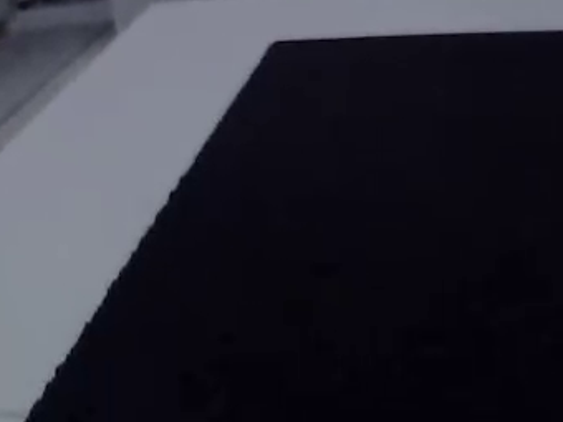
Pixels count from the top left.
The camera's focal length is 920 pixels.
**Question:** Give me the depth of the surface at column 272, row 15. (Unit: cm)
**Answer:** About 105.0 centimeters from the camera.

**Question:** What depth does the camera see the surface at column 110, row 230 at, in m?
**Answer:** It's 0.621 meters away.

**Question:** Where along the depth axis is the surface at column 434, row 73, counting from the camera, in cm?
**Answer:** 77.7 centimeters, roughly.

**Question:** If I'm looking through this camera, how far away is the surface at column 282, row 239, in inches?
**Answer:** 22.2 inches, roughly.

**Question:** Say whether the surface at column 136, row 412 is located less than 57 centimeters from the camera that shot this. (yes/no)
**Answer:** yes

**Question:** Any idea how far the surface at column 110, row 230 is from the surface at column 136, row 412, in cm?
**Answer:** They're about 21.3 centimeters apart.

